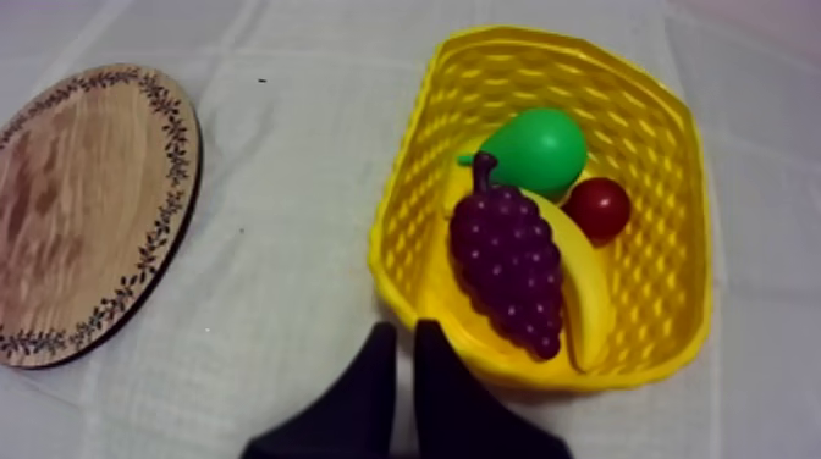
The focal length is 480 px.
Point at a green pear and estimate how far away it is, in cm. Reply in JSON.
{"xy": [539, 148], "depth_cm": 31.0}
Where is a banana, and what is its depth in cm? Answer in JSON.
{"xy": [590, 293], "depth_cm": 28.6}
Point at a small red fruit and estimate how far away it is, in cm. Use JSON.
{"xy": [598, 208], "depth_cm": 30.9}
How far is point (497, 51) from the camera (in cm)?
29.8
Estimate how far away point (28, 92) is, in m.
0.387
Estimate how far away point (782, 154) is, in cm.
40.1
